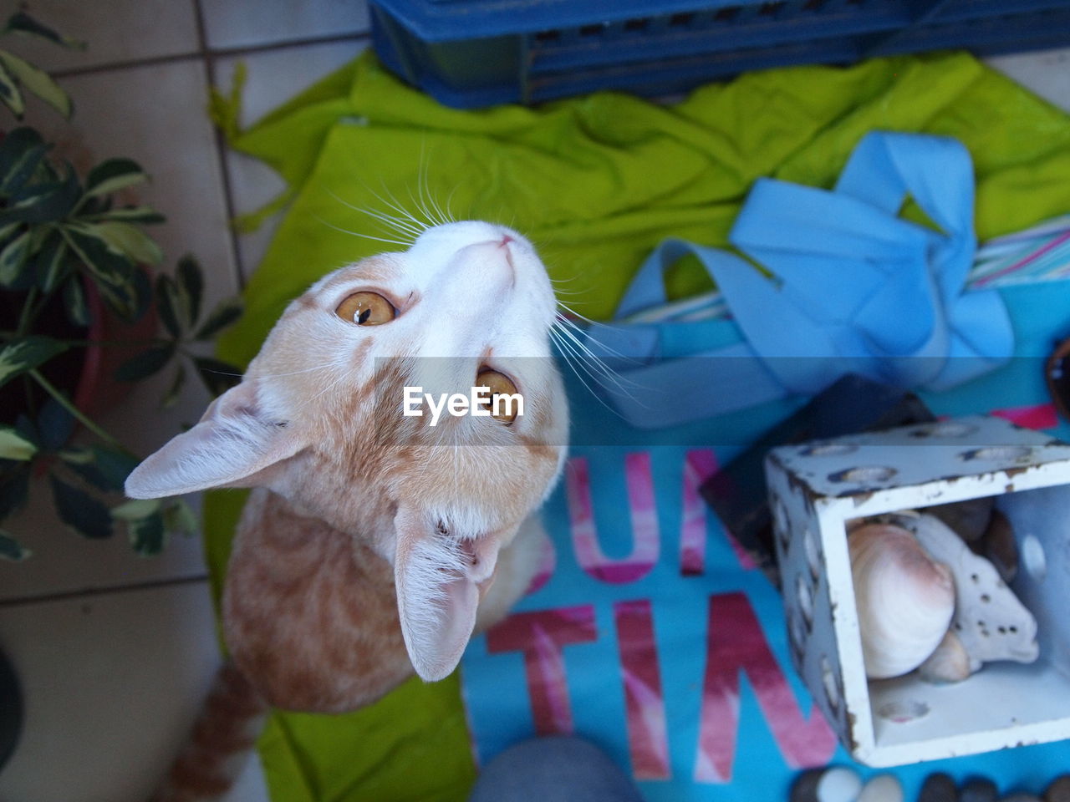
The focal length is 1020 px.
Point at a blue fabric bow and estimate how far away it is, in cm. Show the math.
Location: (820, 293)
Edge pixels: (608, 383), (974, 236)
Apparent span = √((974 - 608)² + (383 - 236)²) = 394 px
Physical span ≈ 24.6 cm
Depth = focal length × physical span / apparent span = 1020 × 24.6 / 394 = 63.7 cm
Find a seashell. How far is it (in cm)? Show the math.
Location: (897, 598)
Edge pixels: (889, 525), (908, 671)
Apparent span = √((908 - 889)² + (671 - 525)²) = 147 px
Physical span ≈ 7.1 cm
Depth = focal length × physical span / apparent span = 1020 × 7.1 / 147 = 49.3 cm
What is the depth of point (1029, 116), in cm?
64.7
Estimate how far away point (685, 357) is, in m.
0.646
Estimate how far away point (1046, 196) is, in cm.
63.2
